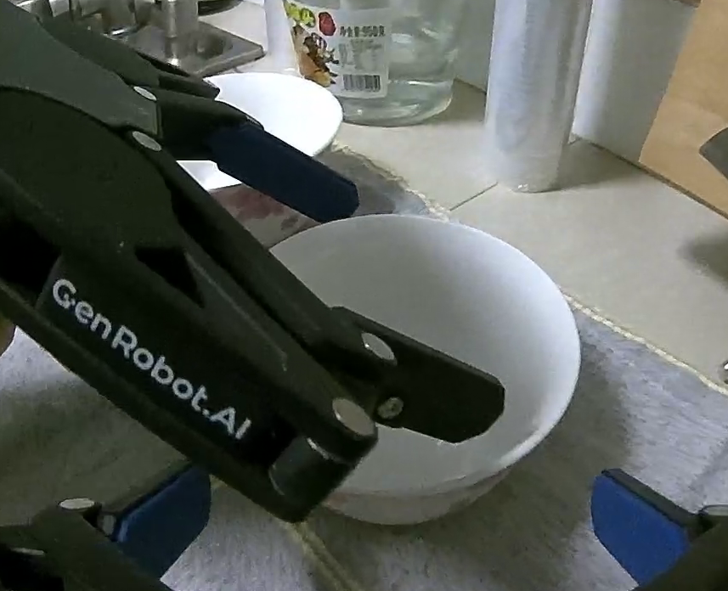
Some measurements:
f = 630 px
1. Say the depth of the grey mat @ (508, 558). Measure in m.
0.179 m from the camera.
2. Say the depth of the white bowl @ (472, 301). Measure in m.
0.210 m from the camera.
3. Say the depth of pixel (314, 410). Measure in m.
0.093 m from the camera.
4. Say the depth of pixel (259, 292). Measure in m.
0.106 m from the camera.
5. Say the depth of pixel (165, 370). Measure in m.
0.090 m from the camera.
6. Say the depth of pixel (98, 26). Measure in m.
0.555 m from the camera.
